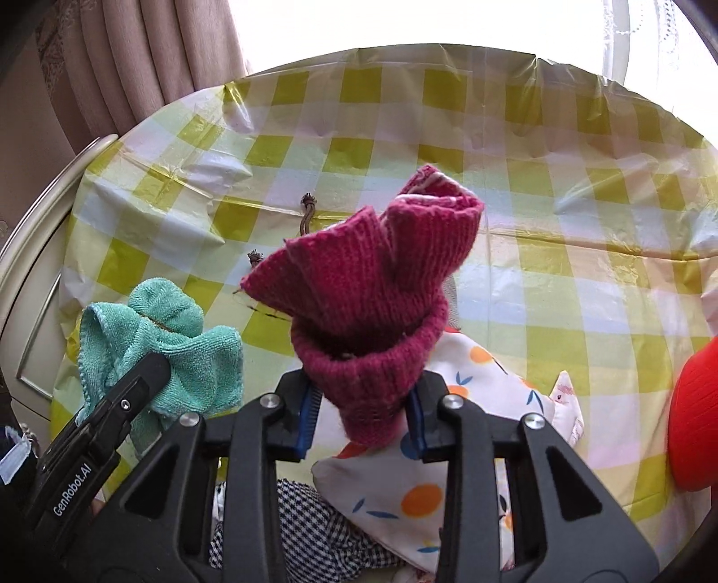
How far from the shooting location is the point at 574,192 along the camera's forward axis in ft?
0.792

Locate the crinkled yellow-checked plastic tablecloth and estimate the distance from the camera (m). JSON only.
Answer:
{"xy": [561, 189], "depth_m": 0.250}

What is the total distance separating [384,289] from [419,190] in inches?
1.40

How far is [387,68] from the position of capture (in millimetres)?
287

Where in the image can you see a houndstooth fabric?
(323, 520)

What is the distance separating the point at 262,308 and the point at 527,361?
219mm

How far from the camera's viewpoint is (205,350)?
5.12 inches

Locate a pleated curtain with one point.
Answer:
(175, 58)

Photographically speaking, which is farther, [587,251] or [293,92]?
[293,92]

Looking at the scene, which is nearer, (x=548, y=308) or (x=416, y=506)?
(x=416, y=506)

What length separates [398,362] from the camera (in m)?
0.075

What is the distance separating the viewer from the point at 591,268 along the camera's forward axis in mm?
198

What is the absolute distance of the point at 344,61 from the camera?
296 mm

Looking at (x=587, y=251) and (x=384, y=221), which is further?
(x=587, y=251)

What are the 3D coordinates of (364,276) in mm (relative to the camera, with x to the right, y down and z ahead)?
(0, -1, 74)

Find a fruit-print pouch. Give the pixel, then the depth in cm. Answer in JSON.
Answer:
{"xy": [404, 478], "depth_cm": 8.7}

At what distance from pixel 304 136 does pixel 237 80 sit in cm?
20.3

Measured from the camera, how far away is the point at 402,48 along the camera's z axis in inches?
10.66

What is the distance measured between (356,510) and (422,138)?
0.358 meters

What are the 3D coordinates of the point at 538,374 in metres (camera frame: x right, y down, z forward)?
(0.122, 0.067, 0.156)

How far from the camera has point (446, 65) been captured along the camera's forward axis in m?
0.266
